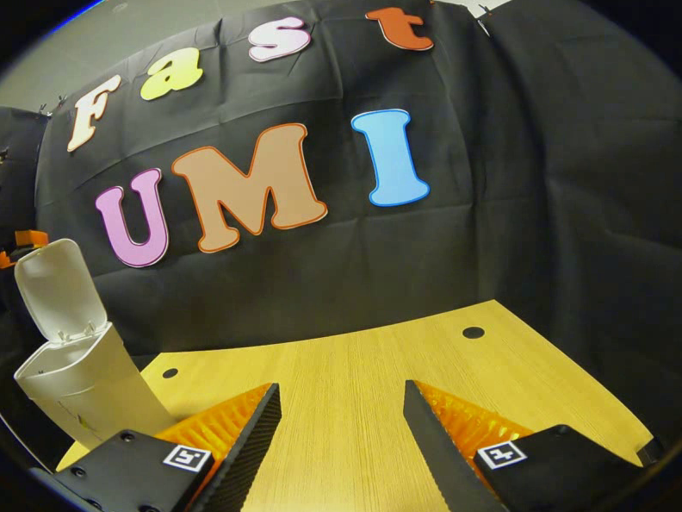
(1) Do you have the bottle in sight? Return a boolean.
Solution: False
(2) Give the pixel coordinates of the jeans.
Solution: This photo doesn't show any jeans.
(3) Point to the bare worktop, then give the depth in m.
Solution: x=351, y=365, 0.616 m
